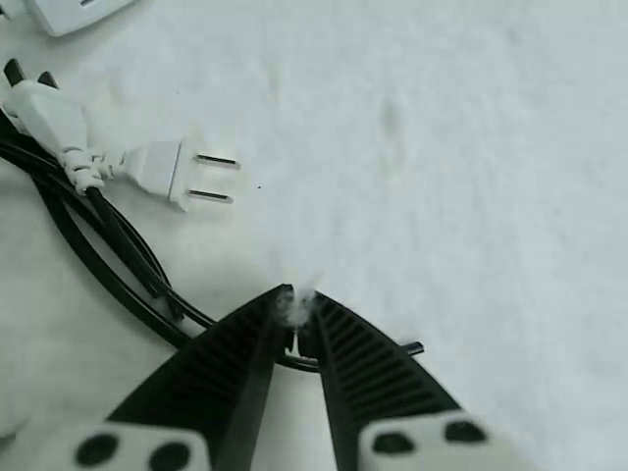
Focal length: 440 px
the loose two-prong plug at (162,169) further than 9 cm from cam yes
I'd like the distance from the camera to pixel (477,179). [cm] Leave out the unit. 15.6
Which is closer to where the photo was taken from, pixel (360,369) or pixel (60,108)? pixel (360,369)
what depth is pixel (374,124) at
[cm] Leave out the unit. 16.2
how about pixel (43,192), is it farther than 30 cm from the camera no
